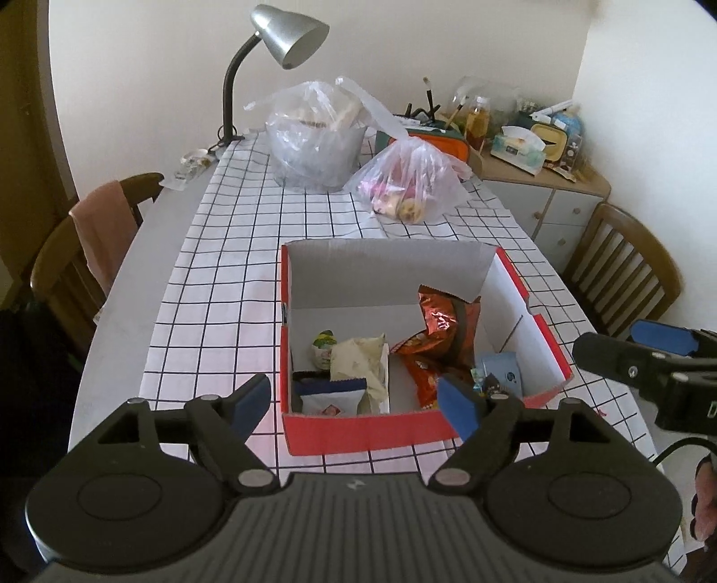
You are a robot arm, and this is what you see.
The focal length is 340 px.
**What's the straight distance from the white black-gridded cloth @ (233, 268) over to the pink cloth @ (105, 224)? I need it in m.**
0.416

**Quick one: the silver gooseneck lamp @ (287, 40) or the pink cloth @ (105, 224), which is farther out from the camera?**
pink cloth

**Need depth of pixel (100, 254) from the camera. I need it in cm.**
60.1

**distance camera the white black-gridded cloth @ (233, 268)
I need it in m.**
0.480

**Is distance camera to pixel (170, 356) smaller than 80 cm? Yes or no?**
yes

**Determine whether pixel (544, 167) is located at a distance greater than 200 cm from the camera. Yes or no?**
no

